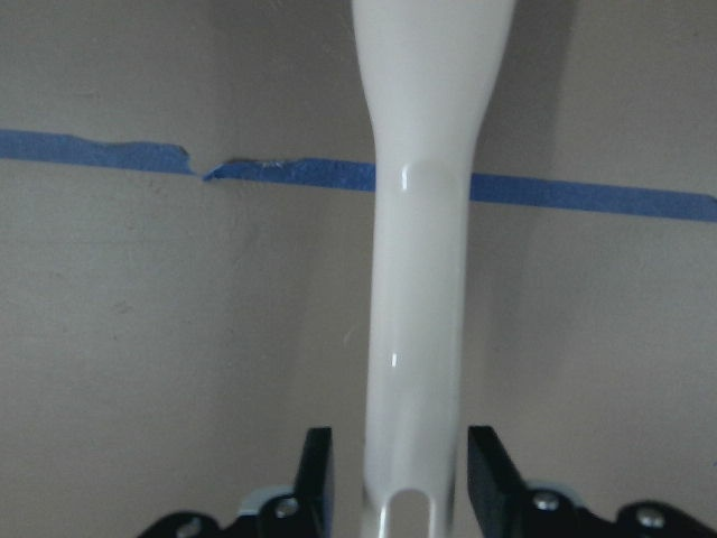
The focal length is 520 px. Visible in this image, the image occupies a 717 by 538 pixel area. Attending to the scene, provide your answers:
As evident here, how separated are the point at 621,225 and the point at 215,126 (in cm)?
14.7

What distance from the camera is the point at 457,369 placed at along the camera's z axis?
0.131 m

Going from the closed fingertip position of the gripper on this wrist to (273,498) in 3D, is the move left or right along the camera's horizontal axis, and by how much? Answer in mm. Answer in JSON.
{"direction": "left", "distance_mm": 31}

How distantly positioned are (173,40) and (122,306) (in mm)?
99

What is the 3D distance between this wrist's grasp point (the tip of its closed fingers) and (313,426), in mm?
70

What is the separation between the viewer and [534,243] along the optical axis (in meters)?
0.191

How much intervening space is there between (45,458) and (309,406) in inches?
4.73

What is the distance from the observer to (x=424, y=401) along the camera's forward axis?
0.407 ft

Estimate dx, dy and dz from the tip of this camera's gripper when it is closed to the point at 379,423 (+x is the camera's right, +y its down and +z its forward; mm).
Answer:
(-7, -21, -34)

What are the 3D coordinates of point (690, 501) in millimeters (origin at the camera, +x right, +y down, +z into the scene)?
(154, 107, 240)

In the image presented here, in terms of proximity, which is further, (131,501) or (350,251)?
(131,501)

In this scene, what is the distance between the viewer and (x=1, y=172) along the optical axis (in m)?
0.179

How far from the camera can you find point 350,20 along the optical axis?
0.162m

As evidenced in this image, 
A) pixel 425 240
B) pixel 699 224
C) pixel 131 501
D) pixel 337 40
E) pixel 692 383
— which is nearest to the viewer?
pixel 425 240

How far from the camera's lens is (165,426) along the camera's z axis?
221 mm

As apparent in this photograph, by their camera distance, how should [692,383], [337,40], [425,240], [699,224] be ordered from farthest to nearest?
[692,383] → [699,224] → [337,40] → [425,240]

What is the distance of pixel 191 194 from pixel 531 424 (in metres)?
0.166

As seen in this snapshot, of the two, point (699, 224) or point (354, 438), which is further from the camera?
point (354, 438)

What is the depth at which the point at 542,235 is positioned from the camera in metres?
0.189

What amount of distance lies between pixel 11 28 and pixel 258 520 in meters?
0.165

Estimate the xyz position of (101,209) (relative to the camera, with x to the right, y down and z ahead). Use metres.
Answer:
(-0.092, -0.022, 0.185)

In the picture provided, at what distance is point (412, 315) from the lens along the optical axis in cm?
12.1

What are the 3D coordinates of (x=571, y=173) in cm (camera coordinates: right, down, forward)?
(7.4, -3.4, 18.1)

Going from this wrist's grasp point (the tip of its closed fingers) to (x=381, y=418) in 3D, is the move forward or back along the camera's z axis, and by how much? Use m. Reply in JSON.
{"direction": "back", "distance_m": 0.034}

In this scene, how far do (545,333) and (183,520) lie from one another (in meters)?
0.150

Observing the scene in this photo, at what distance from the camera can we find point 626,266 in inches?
7.66

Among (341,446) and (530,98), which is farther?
(341,446)
